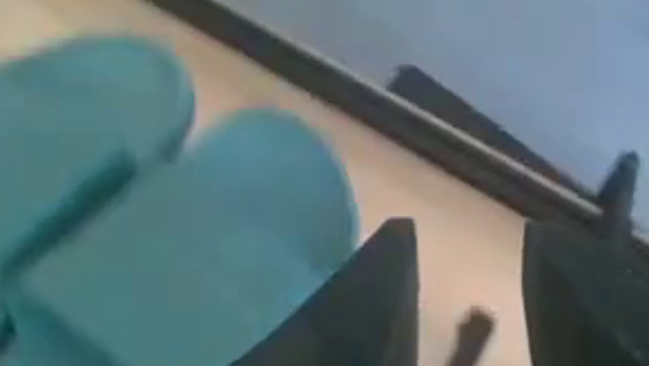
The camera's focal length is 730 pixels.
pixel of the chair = Not found.
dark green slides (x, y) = (39, 248)
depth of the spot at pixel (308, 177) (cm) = 32.9
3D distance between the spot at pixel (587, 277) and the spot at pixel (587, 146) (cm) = 142.9
